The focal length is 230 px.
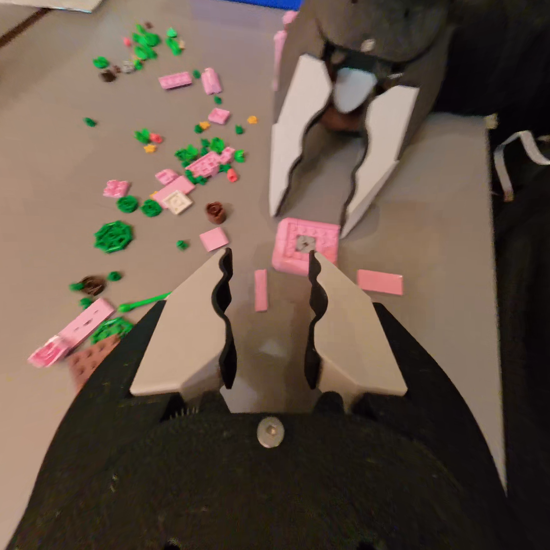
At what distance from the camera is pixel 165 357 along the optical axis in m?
0.070

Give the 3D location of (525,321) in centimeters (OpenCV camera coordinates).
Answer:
(16.6, 3.1, 15.3)

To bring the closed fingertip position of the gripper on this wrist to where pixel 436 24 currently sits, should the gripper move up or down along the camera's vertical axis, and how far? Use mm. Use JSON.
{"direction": "up", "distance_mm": 126}

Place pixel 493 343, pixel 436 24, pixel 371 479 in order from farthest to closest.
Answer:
pixel 493 343 > pixel 436 24 > pixel 371 479

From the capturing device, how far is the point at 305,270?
0.574 feet

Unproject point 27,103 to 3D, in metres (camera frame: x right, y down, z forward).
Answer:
(-0.269, -0.186, 0.250)

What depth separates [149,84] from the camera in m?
0.266

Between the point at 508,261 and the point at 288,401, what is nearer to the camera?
the point at 288,401

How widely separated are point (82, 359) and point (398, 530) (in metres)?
0.181

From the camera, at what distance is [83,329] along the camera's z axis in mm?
159

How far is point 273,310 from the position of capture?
168mm

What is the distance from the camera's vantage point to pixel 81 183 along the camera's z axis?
210 millimetres

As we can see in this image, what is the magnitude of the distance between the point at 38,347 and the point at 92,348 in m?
0.043

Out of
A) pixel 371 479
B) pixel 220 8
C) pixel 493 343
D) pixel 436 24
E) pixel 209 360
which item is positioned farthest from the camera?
pixel 220 8

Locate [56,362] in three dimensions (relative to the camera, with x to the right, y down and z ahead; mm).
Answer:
(-140, 56, 147)

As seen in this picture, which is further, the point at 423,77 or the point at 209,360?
the point at 423,77

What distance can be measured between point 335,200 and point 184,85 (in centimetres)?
22.6

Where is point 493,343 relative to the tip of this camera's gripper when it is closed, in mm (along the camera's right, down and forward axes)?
(151, 62, 7)

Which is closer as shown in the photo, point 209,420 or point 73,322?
point 209,420

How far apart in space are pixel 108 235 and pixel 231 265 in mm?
133

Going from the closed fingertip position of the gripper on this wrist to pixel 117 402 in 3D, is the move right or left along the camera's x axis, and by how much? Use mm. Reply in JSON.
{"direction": "left", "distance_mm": 40}

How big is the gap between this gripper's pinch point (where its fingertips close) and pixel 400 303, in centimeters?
10.1

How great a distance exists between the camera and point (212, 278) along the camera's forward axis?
106 millimetres

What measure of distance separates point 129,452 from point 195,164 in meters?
0.225

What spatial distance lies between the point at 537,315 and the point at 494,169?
0.163 m

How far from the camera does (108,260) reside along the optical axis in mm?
182

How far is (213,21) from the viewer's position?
31.8 centimetres
